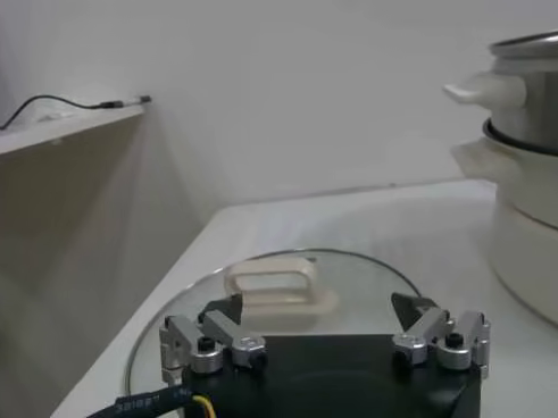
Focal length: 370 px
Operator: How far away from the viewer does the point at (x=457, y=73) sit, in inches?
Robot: Approx. 22.5 in.
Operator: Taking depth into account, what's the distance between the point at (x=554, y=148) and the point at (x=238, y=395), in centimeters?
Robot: Approx. 25.7 cm.
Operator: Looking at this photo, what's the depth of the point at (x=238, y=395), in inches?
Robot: Approx. 5.5 in.
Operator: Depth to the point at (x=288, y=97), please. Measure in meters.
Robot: Approx. 0.631 m.
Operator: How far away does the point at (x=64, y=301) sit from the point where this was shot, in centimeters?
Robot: Approx. 85.8 cm.
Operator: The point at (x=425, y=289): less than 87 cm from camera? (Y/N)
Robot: Y.
